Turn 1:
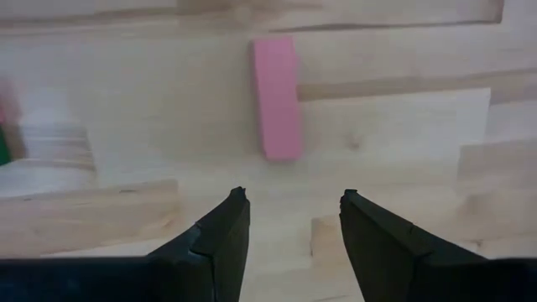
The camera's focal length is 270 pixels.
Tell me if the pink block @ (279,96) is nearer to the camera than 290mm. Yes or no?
Yes
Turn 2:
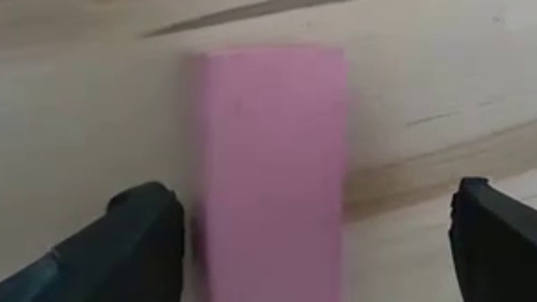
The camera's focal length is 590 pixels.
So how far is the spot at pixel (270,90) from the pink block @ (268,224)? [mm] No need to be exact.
22mm
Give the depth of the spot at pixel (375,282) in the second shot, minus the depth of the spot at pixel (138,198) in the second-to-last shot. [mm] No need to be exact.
-70mm
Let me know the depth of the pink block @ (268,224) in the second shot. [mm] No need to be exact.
98mm
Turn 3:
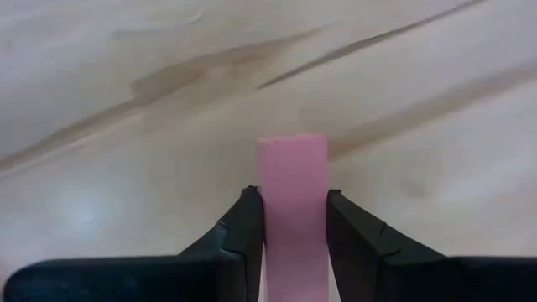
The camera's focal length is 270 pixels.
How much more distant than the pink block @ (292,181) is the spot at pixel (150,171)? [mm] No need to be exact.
32mm
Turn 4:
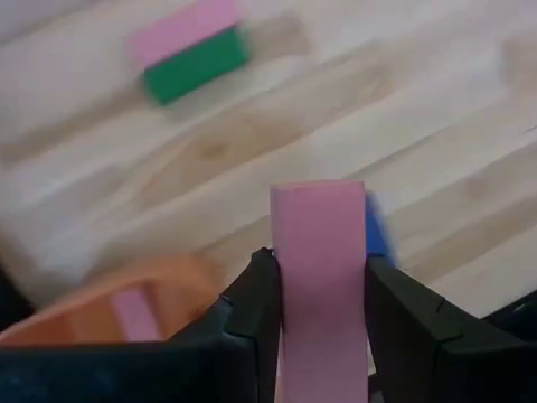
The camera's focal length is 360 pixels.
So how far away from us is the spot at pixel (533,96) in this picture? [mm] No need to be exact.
285mm
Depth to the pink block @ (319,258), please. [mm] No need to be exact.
96mm
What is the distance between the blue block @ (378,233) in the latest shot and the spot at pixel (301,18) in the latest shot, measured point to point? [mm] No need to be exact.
173mm
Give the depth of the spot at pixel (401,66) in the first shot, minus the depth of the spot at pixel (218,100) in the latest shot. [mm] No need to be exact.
-82mm
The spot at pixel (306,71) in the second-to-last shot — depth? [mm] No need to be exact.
124mm
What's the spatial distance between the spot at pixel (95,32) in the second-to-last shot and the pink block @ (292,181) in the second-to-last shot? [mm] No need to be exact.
103mm
